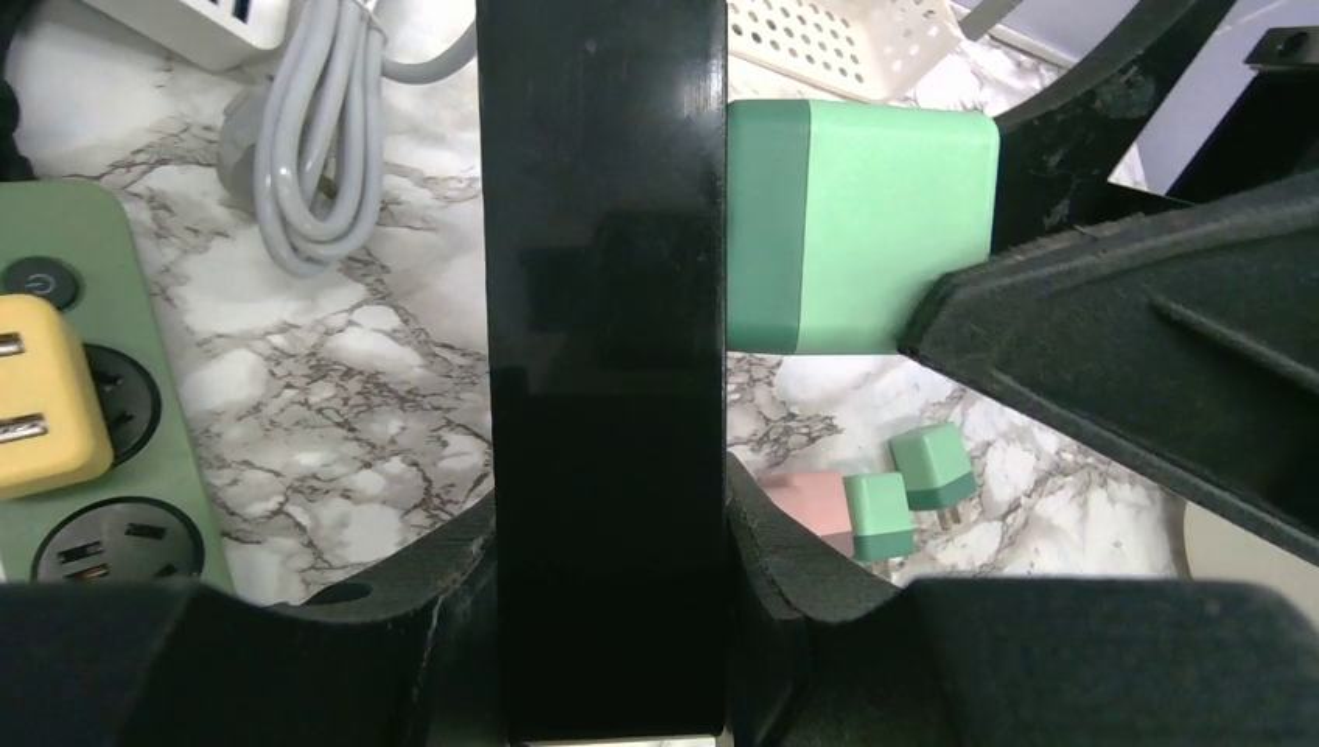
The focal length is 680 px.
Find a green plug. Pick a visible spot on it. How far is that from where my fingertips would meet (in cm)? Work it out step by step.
Where the fingertips would meet: at (633, 466), depth ≈ 14.9 cm
Green plug: at (864, 179), depth ≈ 10.4 cm
Ahead = object depth - fingertip depth = 10.4 - 14.9 = -4.5 cm
Right of the fingertips ≈ 3.8 cm
Down from the fingertips ≈ -5.0 cm
Total distance = √(ahead² + right² + down²) = √((-4.5)² + 3.8² + (-5.0)²) = 7.7 cm
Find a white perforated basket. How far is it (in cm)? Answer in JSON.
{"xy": [859, 50], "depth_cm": 46.7}
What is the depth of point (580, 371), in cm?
8.7
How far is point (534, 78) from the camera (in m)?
0.08
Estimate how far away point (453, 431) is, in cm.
26.9
